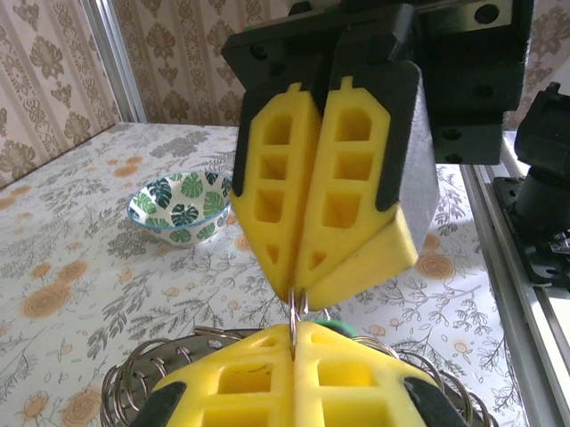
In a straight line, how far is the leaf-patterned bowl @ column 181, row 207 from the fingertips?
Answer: Roughly 0.382 m.
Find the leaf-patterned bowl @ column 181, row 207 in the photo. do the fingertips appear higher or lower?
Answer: Lower.
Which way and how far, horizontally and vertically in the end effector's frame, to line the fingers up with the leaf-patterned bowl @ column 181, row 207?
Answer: Left 0.141 m, down 0.116 m.
